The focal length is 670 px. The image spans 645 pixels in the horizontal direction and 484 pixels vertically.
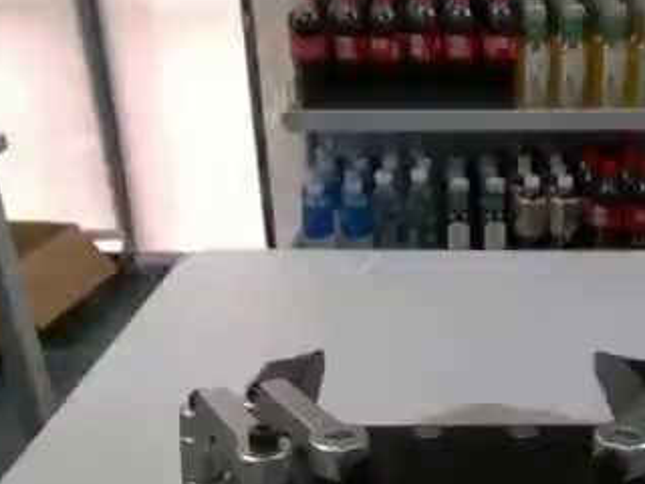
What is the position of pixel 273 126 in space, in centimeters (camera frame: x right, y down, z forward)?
(-9.2, -22.5, 130.6)

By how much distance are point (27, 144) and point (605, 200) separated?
1704mm

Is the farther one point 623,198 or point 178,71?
point 178,71

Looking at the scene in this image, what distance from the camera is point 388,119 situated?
1.251m

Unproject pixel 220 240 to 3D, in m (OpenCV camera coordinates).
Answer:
(-0.311, -0.006, 2.169)

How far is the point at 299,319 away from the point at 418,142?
3.474 ft

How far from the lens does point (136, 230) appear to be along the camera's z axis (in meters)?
2.192

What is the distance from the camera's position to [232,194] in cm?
209.3

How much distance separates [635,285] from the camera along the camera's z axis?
48.5 cm

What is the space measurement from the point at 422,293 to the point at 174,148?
5.470ft

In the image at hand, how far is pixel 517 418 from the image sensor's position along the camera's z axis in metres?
0.370

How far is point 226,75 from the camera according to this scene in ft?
6.349

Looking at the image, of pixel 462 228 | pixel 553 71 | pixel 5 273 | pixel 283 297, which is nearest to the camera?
pixel 283 297

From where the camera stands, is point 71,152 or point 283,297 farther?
point 71,152

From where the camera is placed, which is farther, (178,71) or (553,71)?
(178,71)

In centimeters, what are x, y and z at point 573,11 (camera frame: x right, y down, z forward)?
(46.2, -42.7, 115.4)

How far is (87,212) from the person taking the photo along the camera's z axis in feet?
7.233

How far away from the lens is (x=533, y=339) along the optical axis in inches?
17.11

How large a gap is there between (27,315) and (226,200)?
1.017 meters

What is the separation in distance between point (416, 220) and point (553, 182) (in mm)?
288

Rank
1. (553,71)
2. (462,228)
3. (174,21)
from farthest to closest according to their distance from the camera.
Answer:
(174,21)
(462,228)
(553,71)

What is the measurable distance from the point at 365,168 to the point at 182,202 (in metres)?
0.888

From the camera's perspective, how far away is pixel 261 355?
450 millimetres
